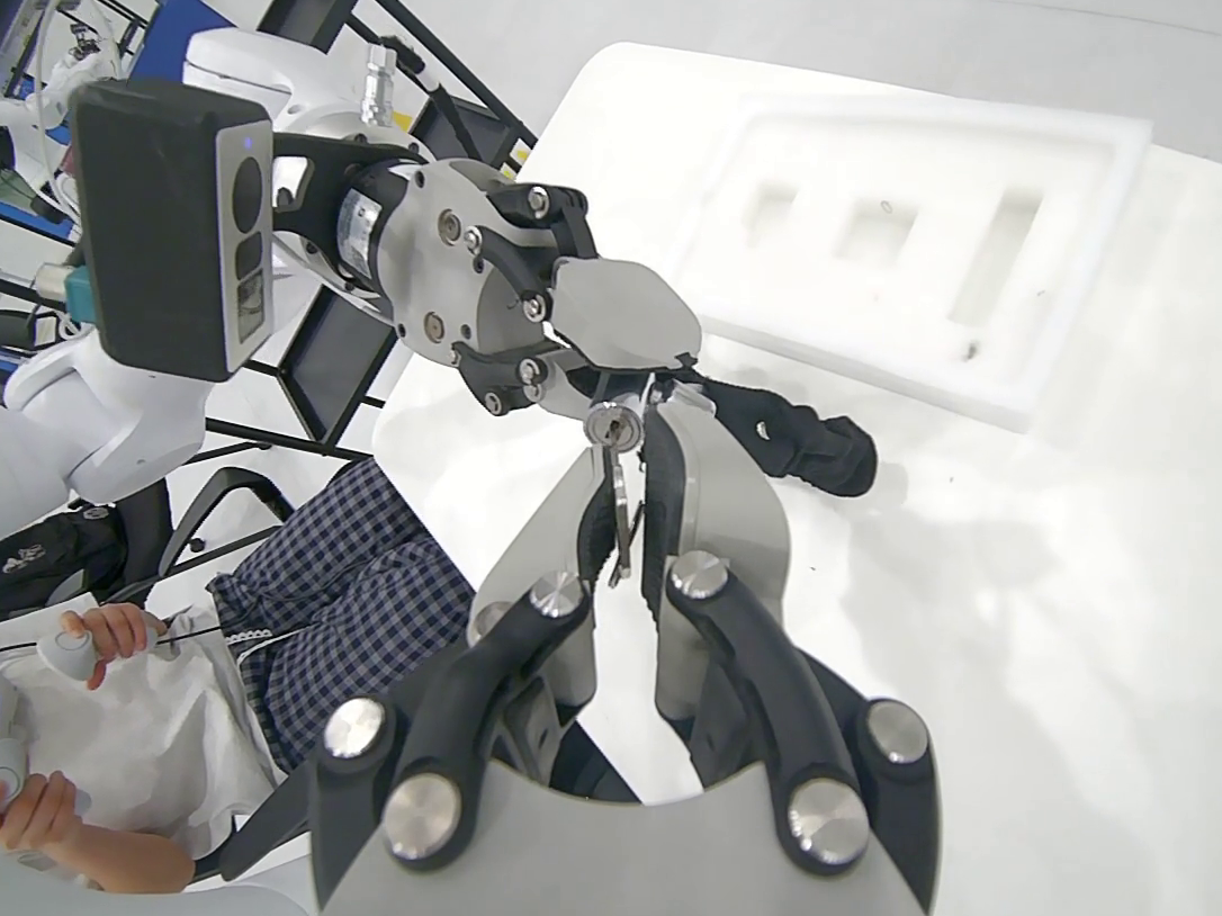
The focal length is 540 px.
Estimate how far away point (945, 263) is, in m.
0.360
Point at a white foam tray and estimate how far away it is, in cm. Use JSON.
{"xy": [918, 247], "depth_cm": 37.2}
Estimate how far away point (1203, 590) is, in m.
0.276
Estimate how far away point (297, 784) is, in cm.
61.5
